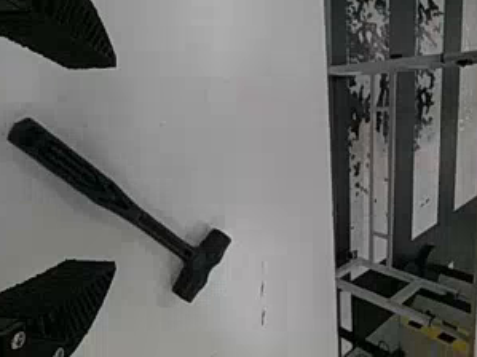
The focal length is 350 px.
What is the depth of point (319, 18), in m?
0.42
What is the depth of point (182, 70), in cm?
31.1
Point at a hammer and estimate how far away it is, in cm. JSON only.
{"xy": [29, 137], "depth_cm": 23.0}
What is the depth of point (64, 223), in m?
0.26
